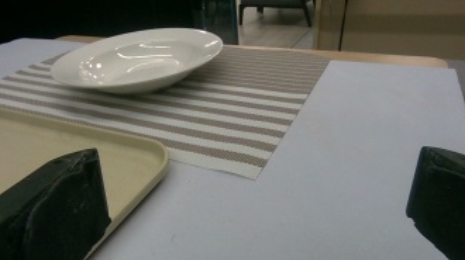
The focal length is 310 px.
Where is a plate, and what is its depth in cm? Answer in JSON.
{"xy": [137, 59], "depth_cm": 44.4}
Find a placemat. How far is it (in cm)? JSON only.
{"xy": [240, 110], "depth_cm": 32.1}
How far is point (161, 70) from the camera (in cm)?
41.4
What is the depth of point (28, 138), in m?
0.300
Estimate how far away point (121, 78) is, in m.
0.407
